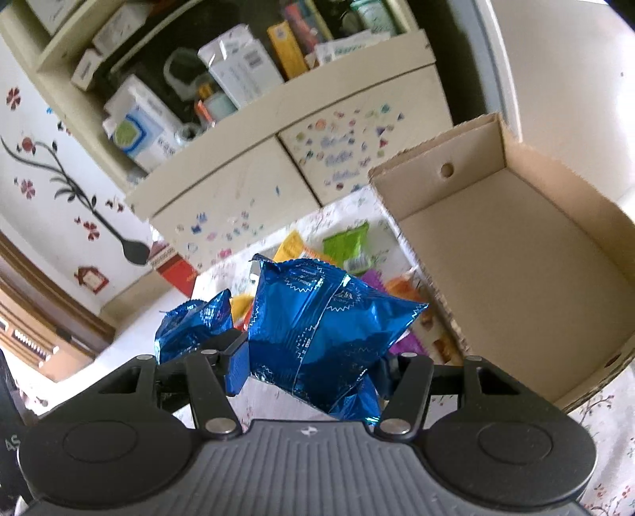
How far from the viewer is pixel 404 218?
335 millimetres

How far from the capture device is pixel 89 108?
0.332 meters

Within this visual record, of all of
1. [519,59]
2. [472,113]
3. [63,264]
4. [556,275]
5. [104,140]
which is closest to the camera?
[556,275]

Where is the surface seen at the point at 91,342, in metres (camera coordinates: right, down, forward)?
(-1.085, 0.357, 1.138)

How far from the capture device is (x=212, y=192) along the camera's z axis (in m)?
0.424

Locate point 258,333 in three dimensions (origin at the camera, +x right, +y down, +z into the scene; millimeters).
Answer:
(-22, 26, 120)

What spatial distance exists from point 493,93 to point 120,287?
1.434 meters

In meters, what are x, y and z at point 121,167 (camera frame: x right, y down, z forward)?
(-0.311, -0.171, 0.394)

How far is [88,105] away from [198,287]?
395 mm

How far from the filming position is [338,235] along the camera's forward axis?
0.377 m

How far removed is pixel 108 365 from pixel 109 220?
66.8 centimetres

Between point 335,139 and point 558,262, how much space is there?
32.8cm

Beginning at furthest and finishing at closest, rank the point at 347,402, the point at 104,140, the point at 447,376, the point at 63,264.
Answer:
the point at 63,264, the point at 104,140, the point at 347,402, the point at 447,376

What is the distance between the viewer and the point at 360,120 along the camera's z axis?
37.8 centimetres

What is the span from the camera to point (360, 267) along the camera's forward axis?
1.065 feet

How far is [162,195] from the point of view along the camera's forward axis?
412 millimetres

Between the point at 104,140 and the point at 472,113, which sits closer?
the point at 104,140

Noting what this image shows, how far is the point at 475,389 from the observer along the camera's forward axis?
0.064 m

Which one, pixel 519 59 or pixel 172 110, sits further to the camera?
pixel 172 110

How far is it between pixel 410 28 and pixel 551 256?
35.1cm

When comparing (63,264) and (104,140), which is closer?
(104,140)

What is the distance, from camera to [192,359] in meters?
0.086

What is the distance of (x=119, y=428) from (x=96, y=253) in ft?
4.156
